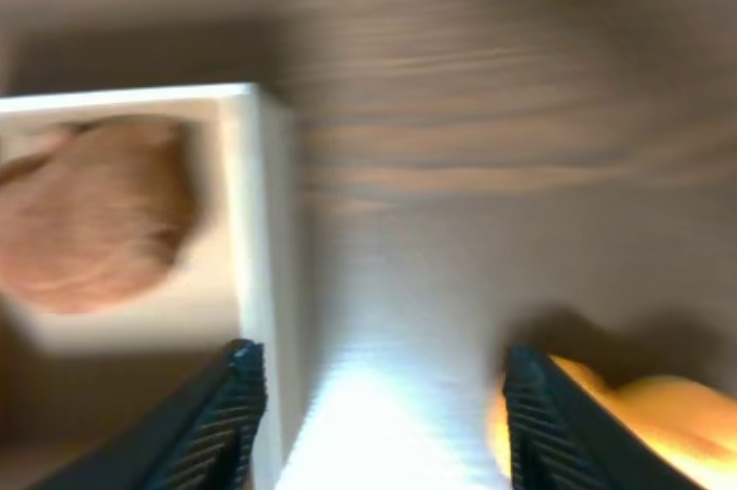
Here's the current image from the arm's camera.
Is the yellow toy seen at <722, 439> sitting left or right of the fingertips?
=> right
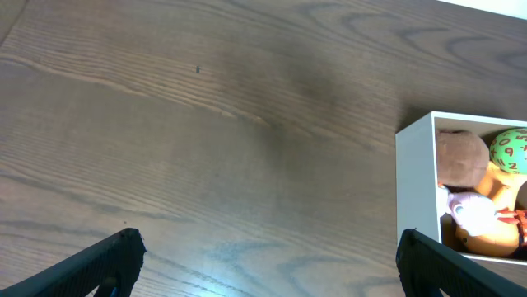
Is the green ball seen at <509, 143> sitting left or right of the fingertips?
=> right
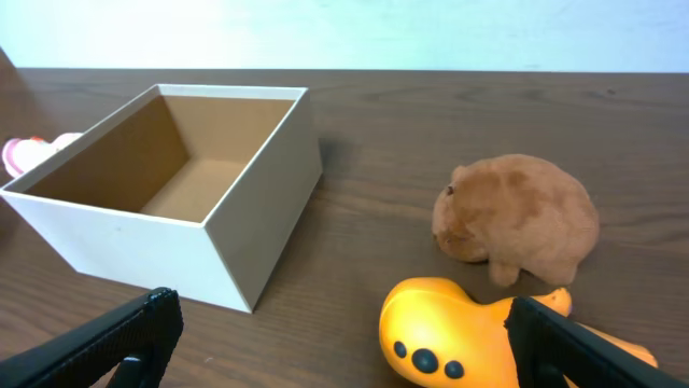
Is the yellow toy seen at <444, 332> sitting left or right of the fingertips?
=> right
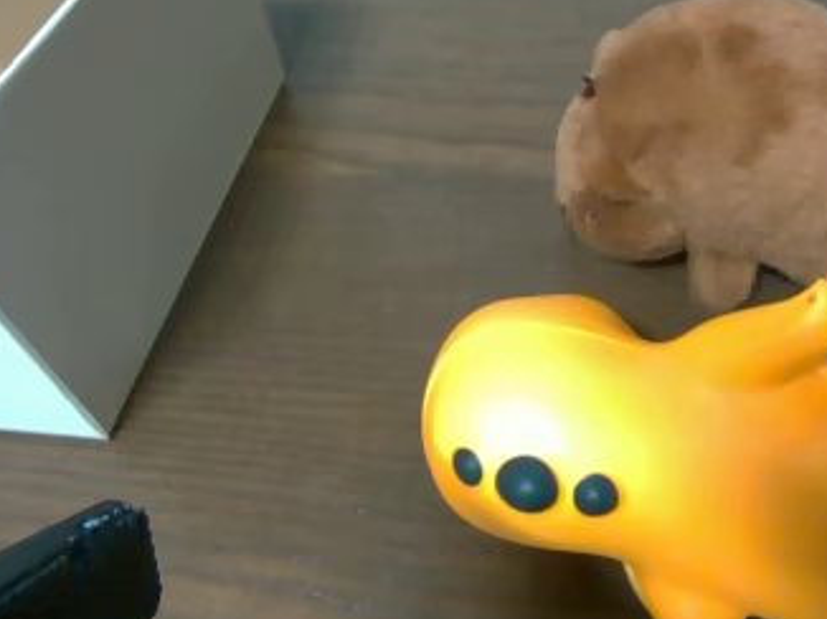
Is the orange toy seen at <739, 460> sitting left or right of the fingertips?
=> right
